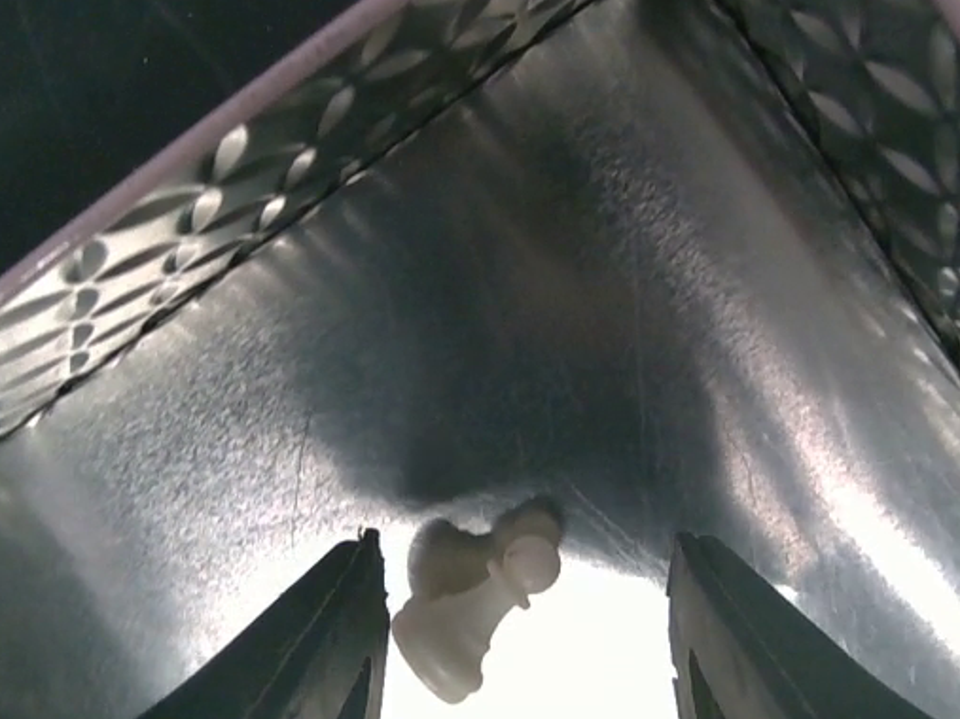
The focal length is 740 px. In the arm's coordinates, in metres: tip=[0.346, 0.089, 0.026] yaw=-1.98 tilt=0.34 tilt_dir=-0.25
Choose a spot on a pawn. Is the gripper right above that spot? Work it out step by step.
Pawn: pixel (444, 632)
Where the gripper would land: (530, 549)
Offset right in the image ≈ -0.012 m
Offset up in the image ≈ -0.010 m
Image right, in the arm's axes = (cos(yaw), sin(yaw)) = (cos(-1.98), sin(-1.98)) = (-0.398, -0.917)
Image up, in the arm's axes = (-sin(yaw), cos(yaw)) = (0.917, -0.398)
Move = offset right · image right + offset up · image up = -0.012 · (-0.398, -0.917) + (-0.010) · (0.917, -0.398) = (-0.004, 0.015) m
Goal = tip + move = (0.346, 0.089) + (-0.004, 0.015) = (0.342, 0.104) m
Length of the move = √((-0.004)² + 0.015²) = 0.016 m
Lined up (within 0.02 m)? 0.016 < 0.02, so yes
